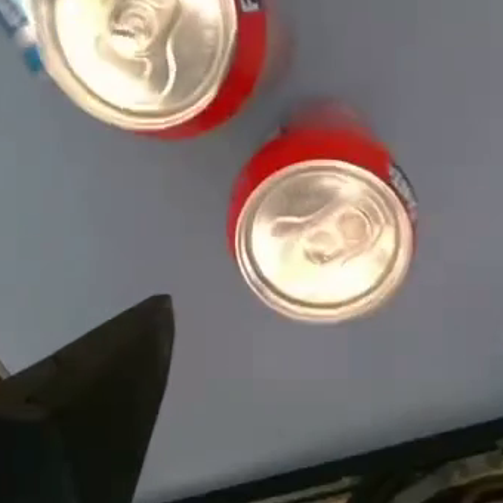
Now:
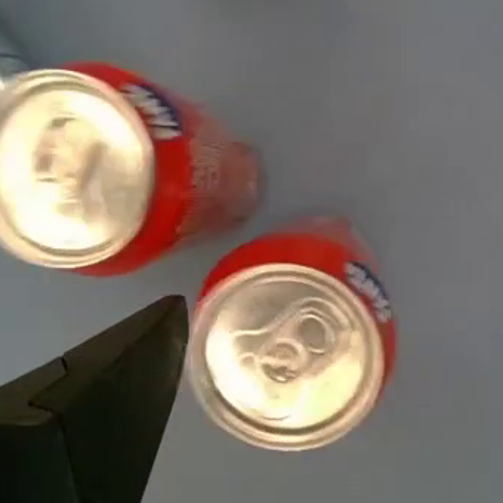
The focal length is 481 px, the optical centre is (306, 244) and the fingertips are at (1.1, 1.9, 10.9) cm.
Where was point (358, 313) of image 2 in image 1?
[395, 212]
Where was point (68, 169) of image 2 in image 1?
[143, 25]
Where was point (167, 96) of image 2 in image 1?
out of view
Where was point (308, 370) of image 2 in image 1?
[343, 256]
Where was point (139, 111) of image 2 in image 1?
out of view
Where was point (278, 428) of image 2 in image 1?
[309, 302]
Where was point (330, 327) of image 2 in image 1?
[368, 221]
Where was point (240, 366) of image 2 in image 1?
[281, 248]
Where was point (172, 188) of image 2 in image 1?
[247, 64]
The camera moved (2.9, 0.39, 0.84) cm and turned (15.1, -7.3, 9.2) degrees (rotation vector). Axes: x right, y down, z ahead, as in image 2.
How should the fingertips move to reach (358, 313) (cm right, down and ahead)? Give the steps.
In image 1: (395, 212)
Lens distortion: small
Without the rotation = (395, 212) rotated by (-15.1, 7.3, -9.2) degrees = (466, 321)
Parallax in x = 466 - 358 = 108 px
Pixels from centre = 466 - 306 = 160 px
Depth = (focal length * move right - pixels from centre * move ahead) / parallax = (481 * 2.9 - 160 * 0.84) / 108 = (1394.9 - 134.4) / 108 = 1260.5 / 108 = 11.7 cm
Right of the camera = (x - centre x) * depth / focal length = (358 - 306) * 11.7 / 481 = 1.3 cm
Down from the camera = (y - centre y) * depth / focal length = (313 - 244) * 11.7 / 481 = 1.7 cm
From the fingertips = (right, down, depth) - fingertips = (1.3, 1.7, 11.7) - (1.1, 1.9, 10.9) = (0.2, -0.2, 0.8) cm
Would the fingertips close on that exact spot? maybe
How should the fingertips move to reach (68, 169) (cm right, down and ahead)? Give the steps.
In image 1: (143, 25)
Lens distortion: small
Without the rotation = (143, 25) rotated by (-15.1, 7.3, -9.2) degrees = (198, 190)
Parallax in x = 198 - 68 = 130 px
Pixels from centre = 198 - 306 = -108 px
Depth = (focal length * move right - pixels from centre * move ahead) / parallax = (481 * 2.9 - (-108) * 0.84) / 130 = (1394.9 - (-90.72)) / 130 = 1485.62 / 130 = 11.4 cm
Right of the camera = (x - centre x) * depth / focal length = (68 - 306) * 11.4 / 481 = -5.6 cm
Down from the camera = (y - centre y) * depth / focal length = (169 - 244) * 11.4 / 481 = -1.8 cm
From the fingertips = (right, down, depth) - fingertips = (-5.6, -1.8, 11.4) - (1.1, 1.9, 10.9) = (-6.7, -3.7, 0.5) cm
Would the fingertips close on that exact spot? no
